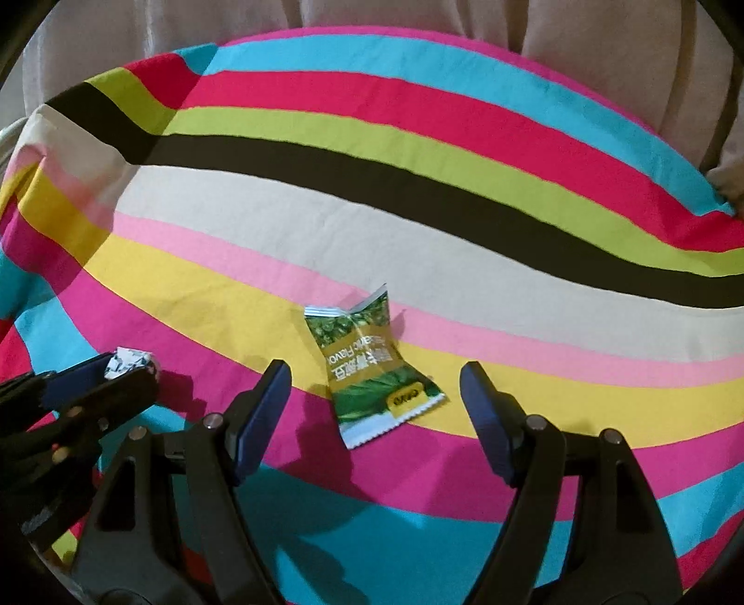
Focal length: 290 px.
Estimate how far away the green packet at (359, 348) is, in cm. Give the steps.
Actual size ≈ 6.0 cm
Opposite edges: (339, 307), (398, 425)
Apparent size = √((398 - 339)² + (425 - 307)²) = 132 px
Distance = focal length · actual size / apparent size = 290 · 6.0 / 132 = 13.2 cm
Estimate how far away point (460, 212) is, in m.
0.193
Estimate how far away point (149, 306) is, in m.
0.139
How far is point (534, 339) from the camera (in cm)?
15.1
